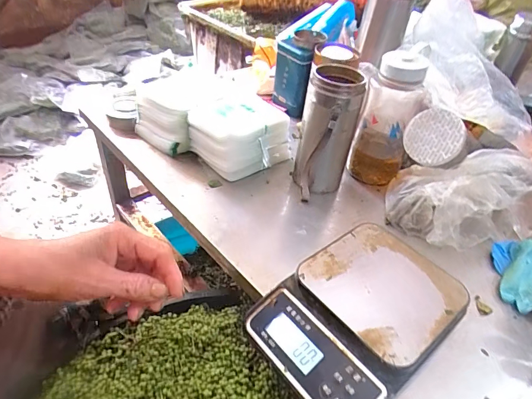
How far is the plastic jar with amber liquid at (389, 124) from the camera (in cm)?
60.5
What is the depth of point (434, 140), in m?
0.534
